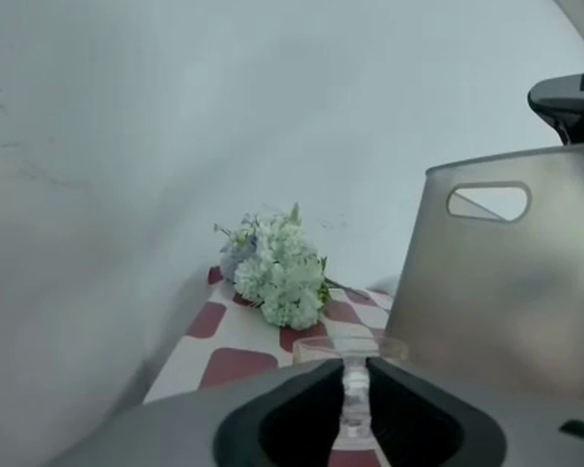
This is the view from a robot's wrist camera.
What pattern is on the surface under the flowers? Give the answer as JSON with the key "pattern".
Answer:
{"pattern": "checkered"}
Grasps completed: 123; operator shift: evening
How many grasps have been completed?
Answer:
123 grasps have been completed.
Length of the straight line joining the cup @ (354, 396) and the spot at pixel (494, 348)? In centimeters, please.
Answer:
approx 10.8 centimeters
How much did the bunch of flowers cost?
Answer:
I can't tell the price of the flowers from the photo.
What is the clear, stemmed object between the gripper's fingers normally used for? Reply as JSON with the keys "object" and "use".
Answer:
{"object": "clear stemmed glass", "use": "holding drinks or desserts"}
